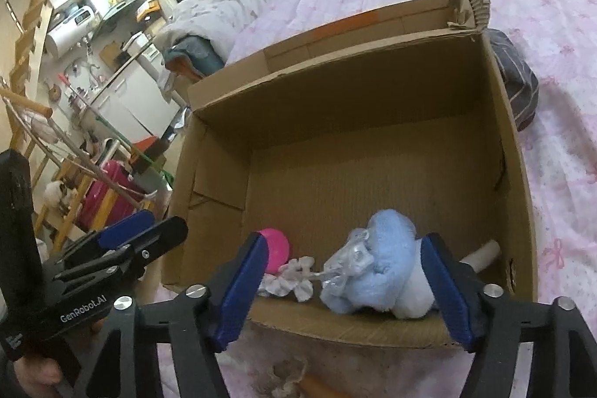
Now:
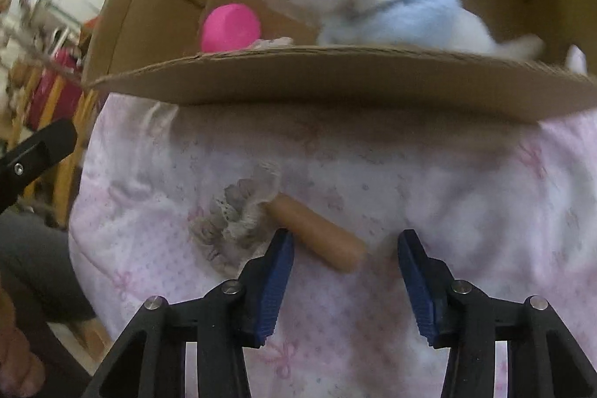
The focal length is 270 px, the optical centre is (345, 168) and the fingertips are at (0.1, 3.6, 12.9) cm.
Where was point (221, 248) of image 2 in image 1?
[271, 397]
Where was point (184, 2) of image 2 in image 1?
[227, 209]
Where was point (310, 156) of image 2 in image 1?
[325, 349]
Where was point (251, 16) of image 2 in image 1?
[282, 238]
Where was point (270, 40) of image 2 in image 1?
[296, 259]
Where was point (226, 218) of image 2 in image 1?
[274, 383]
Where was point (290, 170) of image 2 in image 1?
[312, 356]
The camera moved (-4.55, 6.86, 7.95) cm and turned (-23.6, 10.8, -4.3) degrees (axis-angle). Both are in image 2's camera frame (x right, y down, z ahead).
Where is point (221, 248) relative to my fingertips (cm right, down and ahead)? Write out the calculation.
In image 1: (271, 397)
Lens distortion: too large to triangulate
Depth by eye ≈ 13.8 cm
Right of the camera ≈ -7.1 cm
Down from the camera ≈ 4.5 cm
Offset = (right, down, depth) − fingertips = (-7.1, 4.5, 13.8) − (0.1, 3.6, 12.9) = (-7.2, 0.9, 0.9) cm
Would the fingertips close on that exact spot? no
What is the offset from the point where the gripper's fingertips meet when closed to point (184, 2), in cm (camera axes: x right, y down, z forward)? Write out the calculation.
In image 1: (227, 209)
Lens distortion: too large to triangulate
Depth by eye ≈ 17.0 cm
Right of the camera ≈ -14.0 cm
Down from the camera ≈ -14.4 cm
Offset = (right, down, depth) − fingertips = (-14.0, -14.4, 17.0) − (0.1, 3.6, 12.9) = (-14.1, -18.0, 4.1) cm
Would the fingertips close on that exact spot? no
